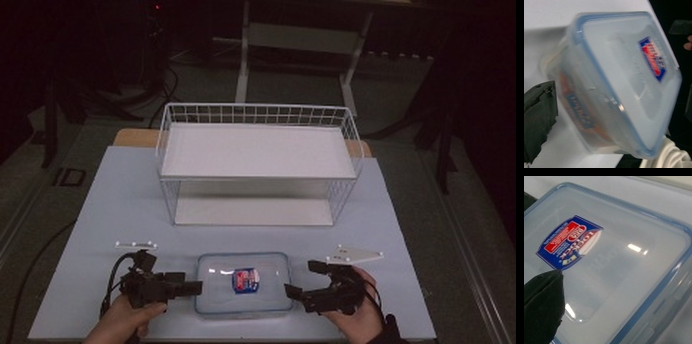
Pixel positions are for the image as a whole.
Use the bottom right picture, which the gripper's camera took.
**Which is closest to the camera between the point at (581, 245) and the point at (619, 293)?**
The point at (619, 293).

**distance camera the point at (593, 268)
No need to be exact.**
About 6 in.

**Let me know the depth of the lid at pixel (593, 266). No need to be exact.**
About 6 in.

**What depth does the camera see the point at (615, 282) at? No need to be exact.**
About 6 in.

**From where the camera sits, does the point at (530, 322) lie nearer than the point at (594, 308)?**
Yes.

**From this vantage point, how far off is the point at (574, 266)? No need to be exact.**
About 7 in.

